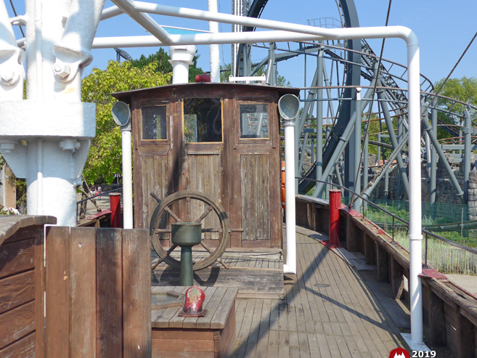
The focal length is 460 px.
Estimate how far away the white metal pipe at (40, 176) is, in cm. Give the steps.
Opposite edges: (40, 138), (39, 214)
True size ≈ 36.4 cm
Apparent size = sqrt((40 - 39)^2 + (214 - 138)^2) = 76 px
Distance = focal length * true size / apparent size = 460 * 36.4 / 76 = 220.3 cm
